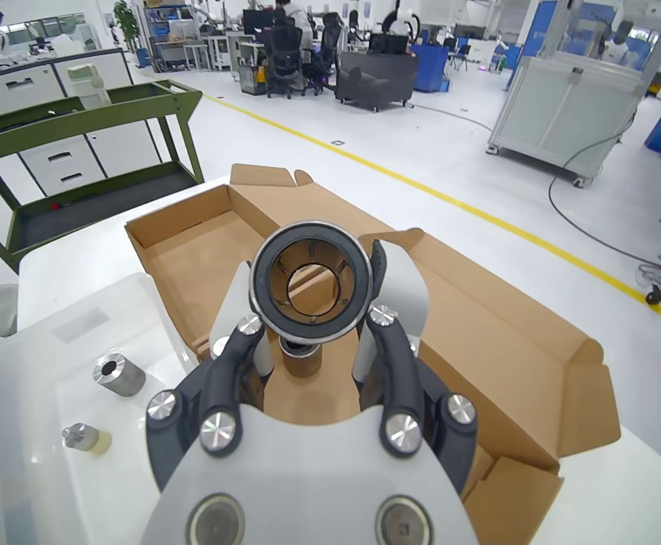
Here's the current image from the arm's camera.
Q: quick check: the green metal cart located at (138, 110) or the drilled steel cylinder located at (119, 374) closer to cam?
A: I'd say the drilled steel cylinder.
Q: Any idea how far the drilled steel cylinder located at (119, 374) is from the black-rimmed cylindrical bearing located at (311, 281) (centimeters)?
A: I get 25.9 cm.
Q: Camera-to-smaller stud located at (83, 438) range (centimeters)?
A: The camera is 24.0 cm from the smaller stud located at (83, 438).
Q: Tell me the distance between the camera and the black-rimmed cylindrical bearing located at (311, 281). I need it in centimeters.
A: It's about 35.6 cm away.
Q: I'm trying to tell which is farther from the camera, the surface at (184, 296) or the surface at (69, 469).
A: The surface at (184, 296) is the farther one.
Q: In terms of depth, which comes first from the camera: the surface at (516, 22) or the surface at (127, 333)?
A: Should be the surface at (127, 333).
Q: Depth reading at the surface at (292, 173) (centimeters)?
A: I'd estimate 199.3 cm.
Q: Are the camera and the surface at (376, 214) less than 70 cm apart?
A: No
